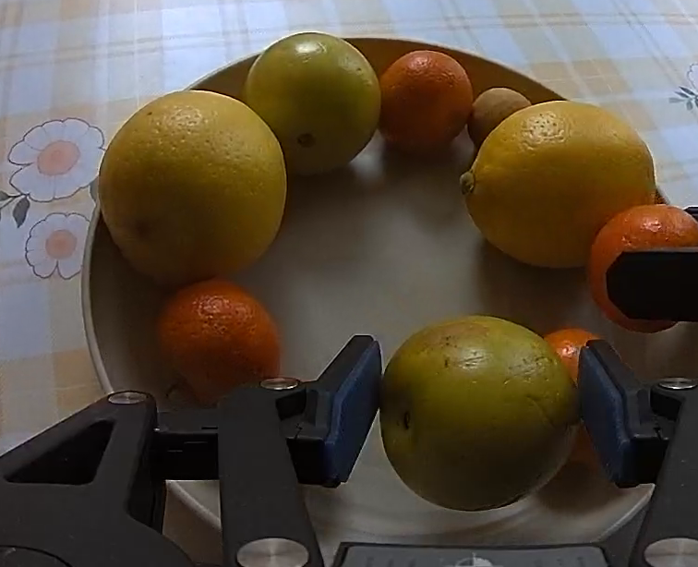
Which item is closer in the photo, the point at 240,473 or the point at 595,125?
the point at 240,473

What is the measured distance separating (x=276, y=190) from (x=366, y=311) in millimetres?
50

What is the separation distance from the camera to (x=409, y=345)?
0.485 ft

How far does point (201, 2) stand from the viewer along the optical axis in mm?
293

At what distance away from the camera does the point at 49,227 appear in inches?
8.82

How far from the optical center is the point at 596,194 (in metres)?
0.199

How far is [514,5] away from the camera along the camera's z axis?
1.057ft

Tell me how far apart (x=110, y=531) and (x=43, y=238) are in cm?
17.7

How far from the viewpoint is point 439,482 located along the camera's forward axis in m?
0.137

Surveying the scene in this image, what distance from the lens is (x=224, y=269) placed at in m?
0.188

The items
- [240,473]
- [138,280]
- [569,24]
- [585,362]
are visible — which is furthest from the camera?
[569,24]

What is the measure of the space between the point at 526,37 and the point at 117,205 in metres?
0.221

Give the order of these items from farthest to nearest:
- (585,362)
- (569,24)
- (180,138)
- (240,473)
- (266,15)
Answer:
1. (569,24)
2. (266,15)
3. (180,138)
4. (585,362)
5. (240,473)

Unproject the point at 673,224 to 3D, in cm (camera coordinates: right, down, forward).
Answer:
(8.9, -1.5, 17.5)

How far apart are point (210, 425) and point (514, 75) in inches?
7.86

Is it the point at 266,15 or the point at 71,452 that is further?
the point at 266,15

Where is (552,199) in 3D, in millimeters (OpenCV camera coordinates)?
(61, -25, 201)

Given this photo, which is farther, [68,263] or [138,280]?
[68,263]

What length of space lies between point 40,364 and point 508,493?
0.144 metres

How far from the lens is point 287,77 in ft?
0.691

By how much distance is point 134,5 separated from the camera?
286mm

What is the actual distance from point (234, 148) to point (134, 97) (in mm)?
101

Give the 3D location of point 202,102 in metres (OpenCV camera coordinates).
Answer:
(-0.042, -0.049, 0.185)
